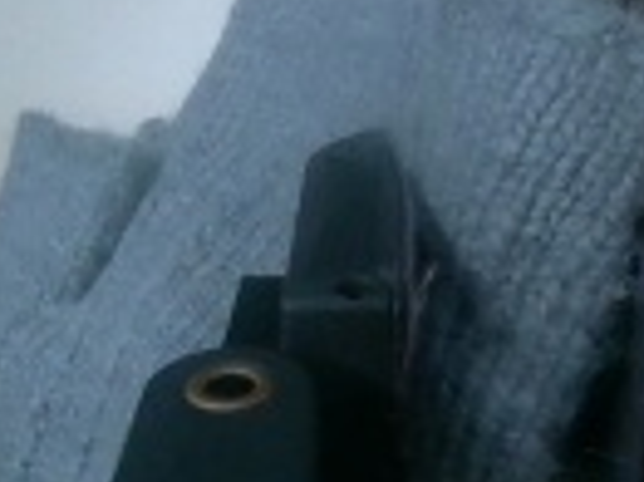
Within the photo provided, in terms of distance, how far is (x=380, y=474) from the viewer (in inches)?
3.09

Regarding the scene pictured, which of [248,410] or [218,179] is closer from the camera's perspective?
[248,410]

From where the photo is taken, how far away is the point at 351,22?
0.119m

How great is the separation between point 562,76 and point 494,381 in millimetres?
26

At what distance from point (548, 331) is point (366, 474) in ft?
0.060

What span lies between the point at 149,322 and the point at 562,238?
0.167ft

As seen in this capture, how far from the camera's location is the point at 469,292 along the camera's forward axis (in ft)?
0.287

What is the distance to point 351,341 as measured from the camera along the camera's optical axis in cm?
7.5

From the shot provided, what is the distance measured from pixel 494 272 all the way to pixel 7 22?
0.282 meters

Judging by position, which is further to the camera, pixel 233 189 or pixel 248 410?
pixel 233 189

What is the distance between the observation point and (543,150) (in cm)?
8.7

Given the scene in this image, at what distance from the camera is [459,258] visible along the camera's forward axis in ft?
0.292

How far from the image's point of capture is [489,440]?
0.085 m

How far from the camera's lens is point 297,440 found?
66mm

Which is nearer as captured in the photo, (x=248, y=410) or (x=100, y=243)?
(x=248, y=410)

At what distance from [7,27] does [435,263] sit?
278 mm

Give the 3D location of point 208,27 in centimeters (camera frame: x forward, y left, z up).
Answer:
(38.6, 4.0, 7.8)

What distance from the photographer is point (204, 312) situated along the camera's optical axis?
0.115 m

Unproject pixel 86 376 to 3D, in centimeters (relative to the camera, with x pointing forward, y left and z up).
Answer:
(11.9, 2.5, -1.5)

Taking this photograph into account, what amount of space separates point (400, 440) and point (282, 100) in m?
0.052

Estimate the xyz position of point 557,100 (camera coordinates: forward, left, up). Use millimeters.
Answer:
(87, -20, 12)
